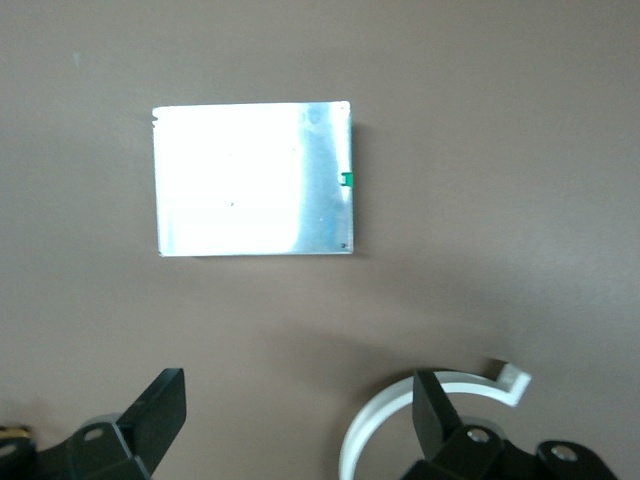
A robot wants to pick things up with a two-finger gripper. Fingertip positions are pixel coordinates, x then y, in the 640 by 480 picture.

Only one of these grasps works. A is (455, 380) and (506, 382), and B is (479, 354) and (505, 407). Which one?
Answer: B

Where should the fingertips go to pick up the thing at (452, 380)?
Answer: [[477, 357], [483, 405]]

